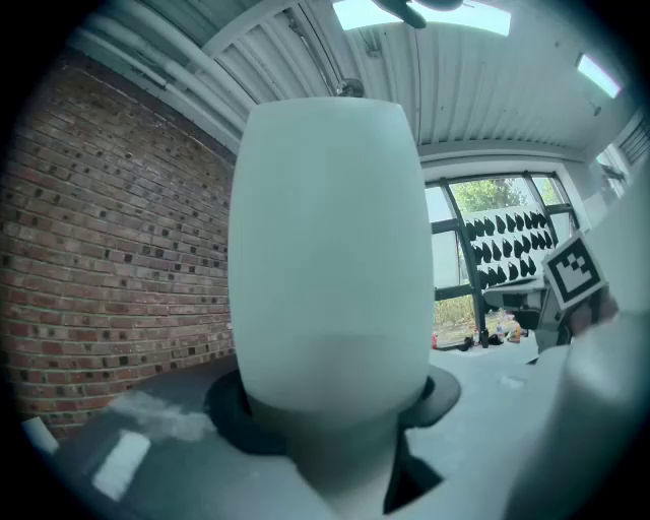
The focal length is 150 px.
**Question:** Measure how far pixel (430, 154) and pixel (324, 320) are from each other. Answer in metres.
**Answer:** 2.18 meters

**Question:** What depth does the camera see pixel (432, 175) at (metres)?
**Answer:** 1.63 meters

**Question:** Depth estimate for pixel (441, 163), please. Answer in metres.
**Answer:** 1.41 meters

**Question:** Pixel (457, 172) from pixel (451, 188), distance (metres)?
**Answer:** 0.24 meters

